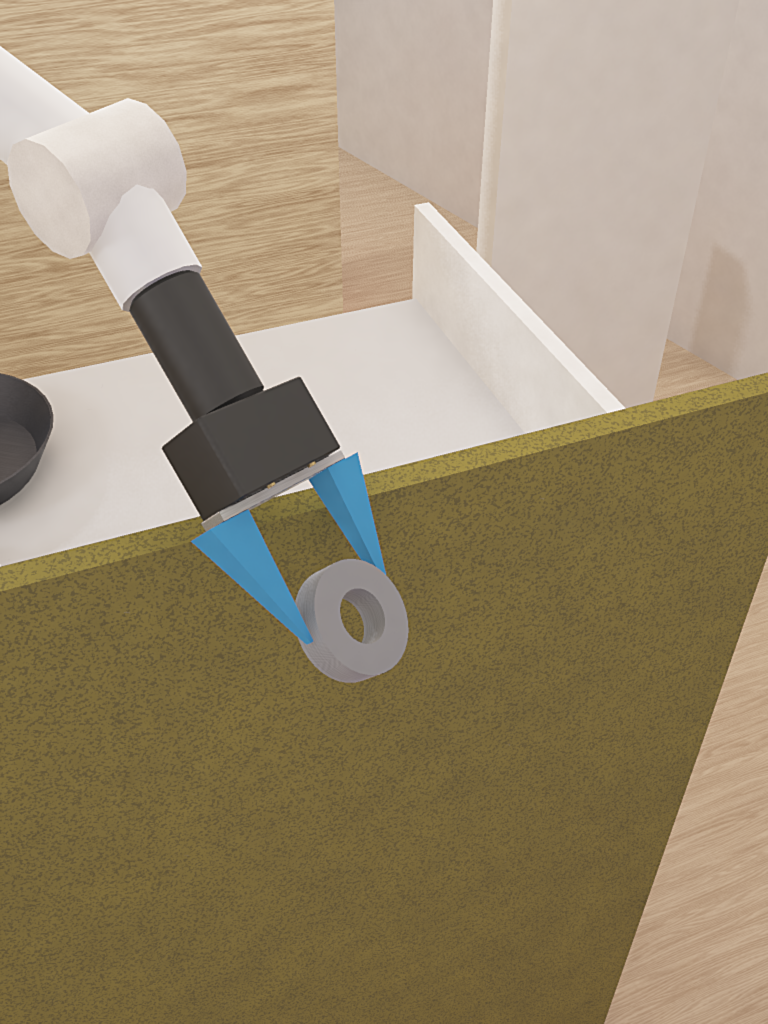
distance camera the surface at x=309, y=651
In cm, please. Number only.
56.3

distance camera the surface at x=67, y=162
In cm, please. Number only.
52.9

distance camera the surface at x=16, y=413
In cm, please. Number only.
118.3

